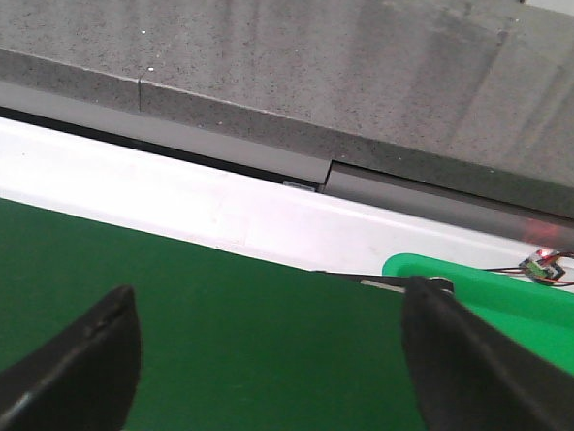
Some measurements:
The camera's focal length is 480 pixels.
> Side offset from my fingertips to the green bin at pixel (512, 300) in cm? A rough figure will do.
right 23
> Forward distance along the gripper's pointing direction, fingertips to the green belt at pixel (249, 334) in cm? A rough figure will do. Digits only.
18
> Checking alignment with the green belt at pixel (249, 334): does the arm go left or right?
left
> quick one: wrist camera frame, up or down for the fingers to point at the green belt at pixel (249, 334)
down
